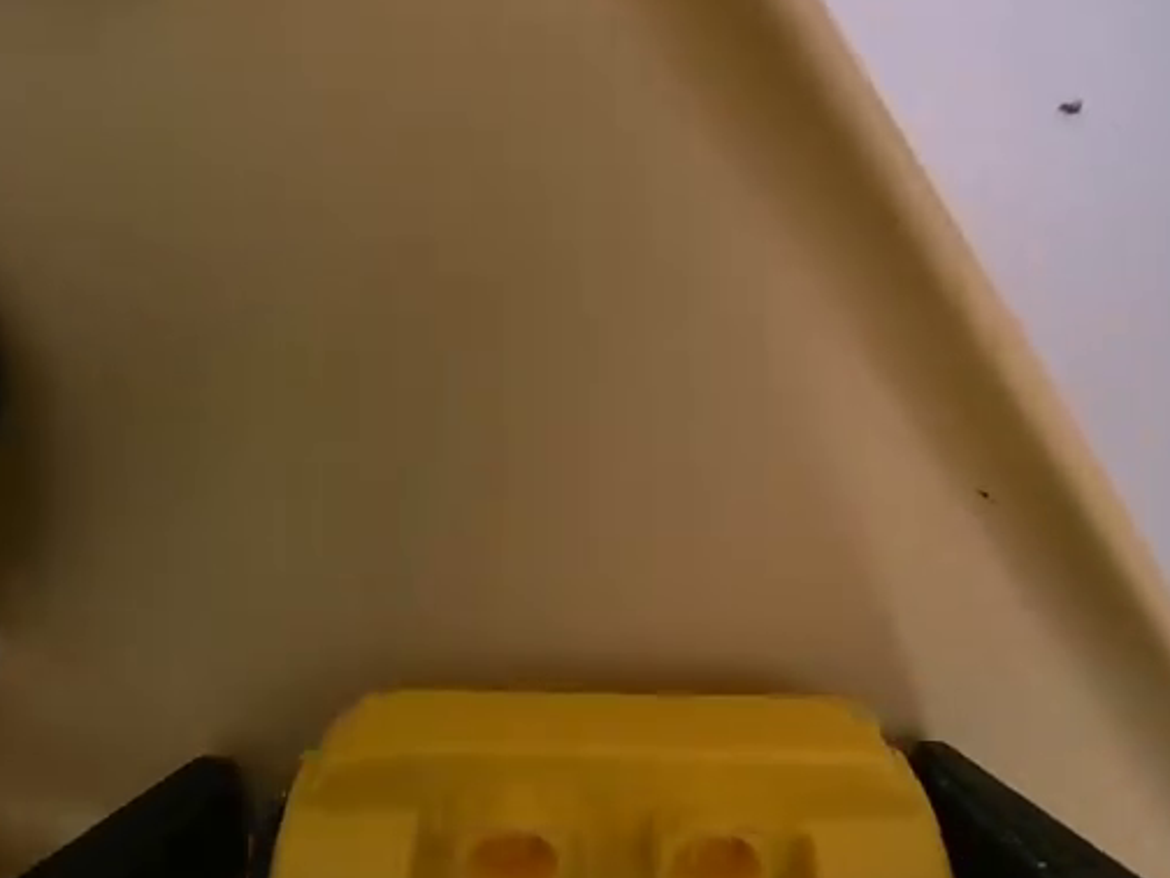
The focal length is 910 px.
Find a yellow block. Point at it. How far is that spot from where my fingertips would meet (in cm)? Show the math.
Where the fingertips would meet: at (570, 800), depth ≈ 9.5 cm
Yellow block: at (495, 855), depth ≈ 7.2 cm
Forward = object depth - fingertip depth = 7.2 - 9.5 = -2.3 cm
Right of the fingertips ≈ -0.6 cm
Down from the fingertips ≈ -0.4 cm
Straight-line distance = sqrt(forward^2 + right^2 + down^2) = sqrt((-2.3)^2 + (-0.6)^2 + (-0.4)^2) = 2.4 cm
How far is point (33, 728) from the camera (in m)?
0.096
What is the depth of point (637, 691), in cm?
9.4
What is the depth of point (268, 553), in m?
0.090
